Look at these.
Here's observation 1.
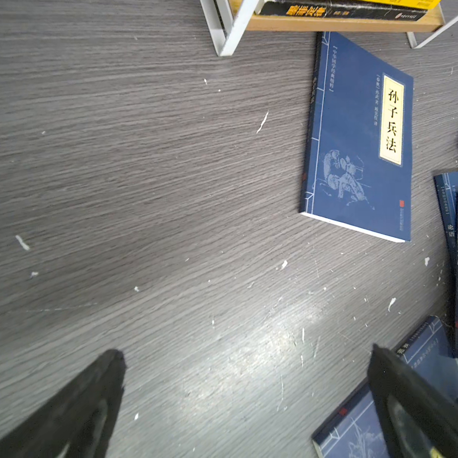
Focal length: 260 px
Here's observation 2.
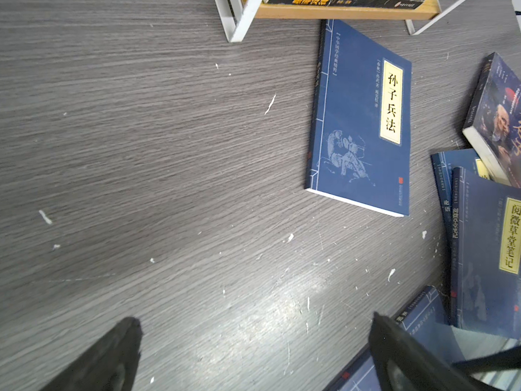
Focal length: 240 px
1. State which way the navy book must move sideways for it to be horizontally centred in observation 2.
left
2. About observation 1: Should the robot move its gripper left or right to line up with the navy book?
right
